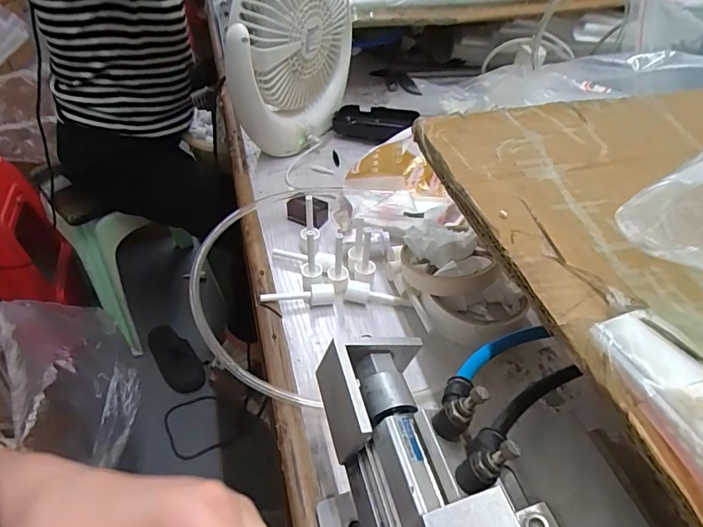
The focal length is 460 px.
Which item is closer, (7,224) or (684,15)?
(684,15)

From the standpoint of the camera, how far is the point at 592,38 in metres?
0.73

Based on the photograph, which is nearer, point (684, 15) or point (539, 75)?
point (539, 75)

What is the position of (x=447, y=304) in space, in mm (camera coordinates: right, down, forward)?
(78, 33, 383)

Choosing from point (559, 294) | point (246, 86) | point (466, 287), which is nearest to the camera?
point (559, 294)

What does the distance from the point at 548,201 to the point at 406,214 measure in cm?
17.6

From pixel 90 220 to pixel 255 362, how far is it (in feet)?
1.60

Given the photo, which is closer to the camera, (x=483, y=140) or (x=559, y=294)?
(x=559, y=294)

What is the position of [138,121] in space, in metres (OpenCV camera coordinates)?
(-0.390, -0.260, 0.810)

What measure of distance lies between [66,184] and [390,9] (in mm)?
750

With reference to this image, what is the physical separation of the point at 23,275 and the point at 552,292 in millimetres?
1085

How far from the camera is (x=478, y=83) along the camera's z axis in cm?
60.9

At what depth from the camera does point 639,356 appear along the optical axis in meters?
0.19

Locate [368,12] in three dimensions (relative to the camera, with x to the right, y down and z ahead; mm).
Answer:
(22, -337, 617)

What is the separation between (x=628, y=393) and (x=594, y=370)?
15 mm

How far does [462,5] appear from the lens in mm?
631

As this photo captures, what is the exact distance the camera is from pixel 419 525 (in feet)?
0.65

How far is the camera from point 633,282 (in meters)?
0.23

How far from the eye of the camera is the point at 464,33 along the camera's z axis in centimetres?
79.0

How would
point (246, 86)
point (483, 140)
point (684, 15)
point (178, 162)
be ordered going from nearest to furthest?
point (483, 140), point (246, 86), point (684, 15), point (178, 162)

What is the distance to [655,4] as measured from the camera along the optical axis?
637 millimetres

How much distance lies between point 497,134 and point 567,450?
20.8 cm

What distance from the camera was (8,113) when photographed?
53.89 inches
